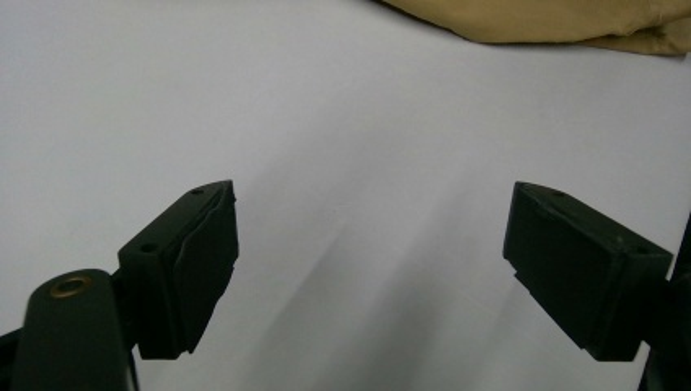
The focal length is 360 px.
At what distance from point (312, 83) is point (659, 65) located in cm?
17.9

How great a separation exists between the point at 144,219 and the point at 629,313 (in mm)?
153

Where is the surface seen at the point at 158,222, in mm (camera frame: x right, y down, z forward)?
(-40, 6, 76)

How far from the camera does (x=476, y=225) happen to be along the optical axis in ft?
0.46

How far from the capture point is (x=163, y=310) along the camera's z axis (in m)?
0.07

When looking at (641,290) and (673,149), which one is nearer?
(641,290)

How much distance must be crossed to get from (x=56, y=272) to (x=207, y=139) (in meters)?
0.07

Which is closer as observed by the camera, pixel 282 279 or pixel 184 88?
pixel 282 279

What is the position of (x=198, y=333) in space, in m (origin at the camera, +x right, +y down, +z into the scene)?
(-0.031, 0.029, 0.075)

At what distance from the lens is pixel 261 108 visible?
16.3 centimetres

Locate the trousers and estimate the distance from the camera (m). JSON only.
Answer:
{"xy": [553, 20], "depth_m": 0.187}

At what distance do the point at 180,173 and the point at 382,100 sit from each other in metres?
0.10

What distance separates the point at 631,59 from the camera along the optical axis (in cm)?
18.3

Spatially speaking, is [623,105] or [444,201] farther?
[623,105]

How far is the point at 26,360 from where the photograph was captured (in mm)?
49

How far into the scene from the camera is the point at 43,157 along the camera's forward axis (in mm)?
151

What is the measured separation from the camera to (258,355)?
0.391 feet

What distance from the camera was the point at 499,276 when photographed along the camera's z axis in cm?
13.2
